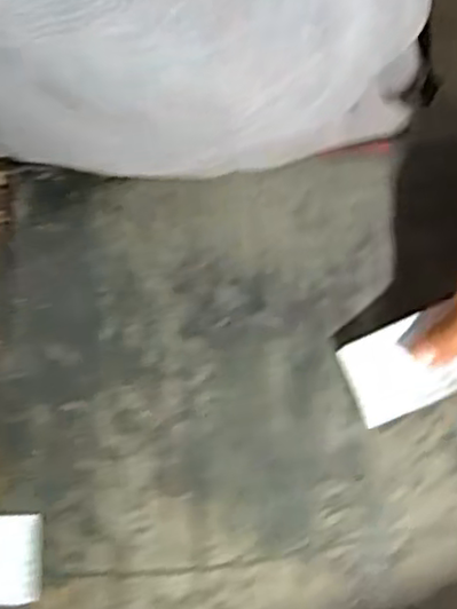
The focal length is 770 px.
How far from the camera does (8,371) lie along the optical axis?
52.7 centimetres

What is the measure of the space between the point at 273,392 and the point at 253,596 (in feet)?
0.423

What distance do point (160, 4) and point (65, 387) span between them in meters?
0.318

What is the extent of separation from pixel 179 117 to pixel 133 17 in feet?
0.238

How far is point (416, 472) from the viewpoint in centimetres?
52.2

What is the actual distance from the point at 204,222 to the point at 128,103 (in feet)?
0.699

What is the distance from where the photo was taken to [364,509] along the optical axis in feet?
1.699

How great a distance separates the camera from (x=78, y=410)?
1.717 feet

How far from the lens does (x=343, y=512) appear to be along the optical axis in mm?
517

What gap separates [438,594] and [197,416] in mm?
194

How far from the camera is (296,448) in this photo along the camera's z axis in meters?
0.523

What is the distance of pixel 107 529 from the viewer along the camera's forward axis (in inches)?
20.40

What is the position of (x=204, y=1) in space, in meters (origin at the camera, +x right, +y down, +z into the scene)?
(-0.009, -0.111, 0.271)

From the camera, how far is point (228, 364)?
0.529 metres

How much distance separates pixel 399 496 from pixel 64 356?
0.241 metres

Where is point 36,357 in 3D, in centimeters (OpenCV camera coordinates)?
(-13.0, 3.4, 52.5)

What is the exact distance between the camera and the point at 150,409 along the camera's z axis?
527 millimetres

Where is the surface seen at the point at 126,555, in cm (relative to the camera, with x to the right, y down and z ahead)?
(-6.6, 16.0, 51.6)
